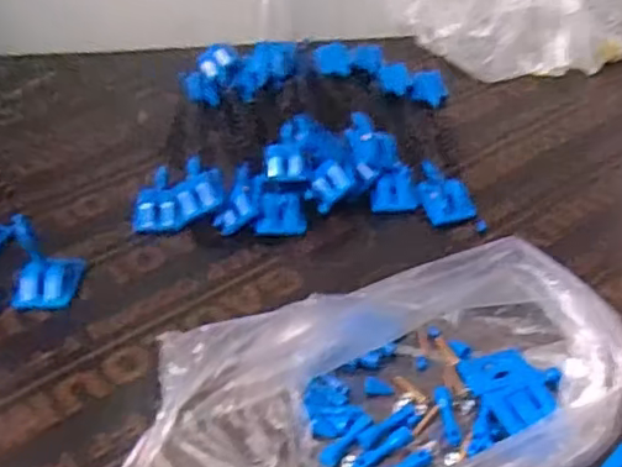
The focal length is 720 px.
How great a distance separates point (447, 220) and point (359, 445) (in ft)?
0.701

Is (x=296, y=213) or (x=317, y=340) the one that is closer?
(x=317, y=340)

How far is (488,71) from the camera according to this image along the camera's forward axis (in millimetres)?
707

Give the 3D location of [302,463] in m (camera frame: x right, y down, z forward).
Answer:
(-0.005, 0.124, 0.385)

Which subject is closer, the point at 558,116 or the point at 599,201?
the point at 599,201

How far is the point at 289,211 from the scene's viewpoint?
54.9 centimetres

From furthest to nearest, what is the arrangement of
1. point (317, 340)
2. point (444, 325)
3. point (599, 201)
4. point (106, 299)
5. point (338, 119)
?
point (338, 119), point (599, 201), point (106, 299), point (444, 325), point (317, 340)

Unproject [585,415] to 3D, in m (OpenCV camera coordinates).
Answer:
(0.147, 0.097, 0.363)

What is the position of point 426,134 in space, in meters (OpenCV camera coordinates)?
(0.103, -0.087, 0.646)

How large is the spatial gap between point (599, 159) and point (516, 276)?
253mm

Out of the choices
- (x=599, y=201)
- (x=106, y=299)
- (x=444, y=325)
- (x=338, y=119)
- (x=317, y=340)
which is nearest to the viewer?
(x=317, y=340)

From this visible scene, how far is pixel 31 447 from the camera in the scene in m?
0.419

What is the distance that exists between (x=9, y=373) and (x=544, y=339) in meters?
0.330

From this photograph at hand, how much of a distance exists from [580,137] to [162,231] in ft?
1.184

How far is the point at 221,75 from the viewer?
2.251ft

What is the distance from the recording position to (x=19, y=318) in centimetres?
50.0

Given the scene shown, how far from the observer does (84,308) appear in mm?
503

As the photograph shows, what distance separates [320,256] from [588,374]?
0.214 metres

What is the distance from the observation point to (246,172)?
0.583 meters

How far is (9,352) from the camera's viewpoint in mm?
481

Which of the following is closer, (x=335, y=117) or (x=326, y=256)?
(x=326, y=256)

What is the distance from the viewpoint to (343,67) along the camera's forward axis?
0.693 metres

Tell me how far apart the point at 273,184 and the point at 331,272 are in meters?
0.094
